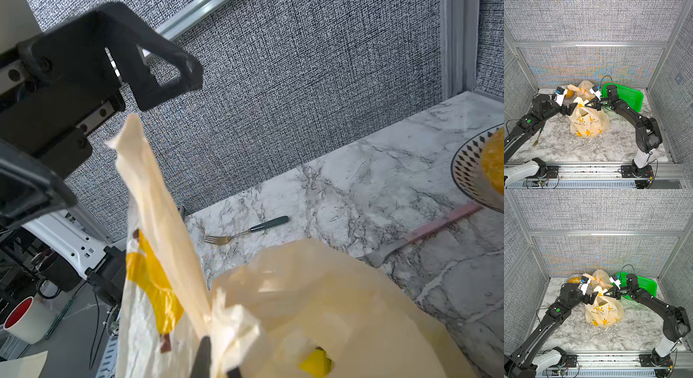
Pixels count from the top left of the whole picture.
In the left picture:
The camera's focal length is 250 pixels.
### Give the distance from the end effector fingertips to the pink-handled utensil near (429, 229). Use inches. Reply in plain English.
My estimate: 16.2 inches.

